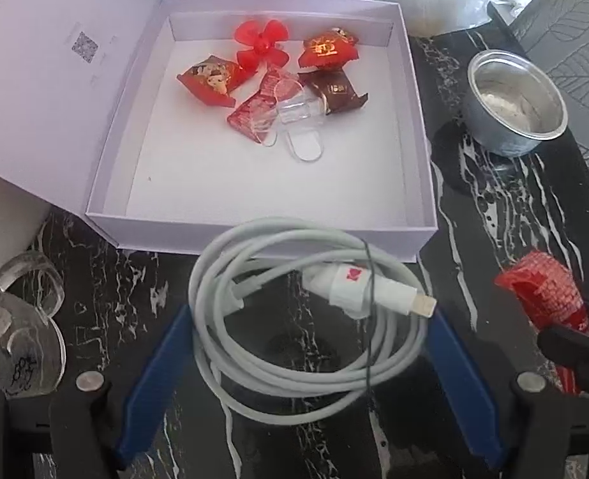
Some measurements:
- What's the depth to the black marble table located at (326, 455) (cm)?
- Approximately 23.9 cm
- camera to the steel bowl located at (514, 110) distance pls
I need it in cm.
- Approximately 31.4 cm
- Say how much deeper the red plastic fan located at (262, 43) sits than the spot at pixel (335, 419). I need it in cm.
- Approximately 6.7 cm
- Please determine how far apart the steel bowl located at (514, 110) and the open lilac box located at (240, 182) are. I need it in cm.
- Approximately 26.3 cm
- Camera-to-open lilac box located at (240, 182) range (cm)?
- Approximately 29.9 cm
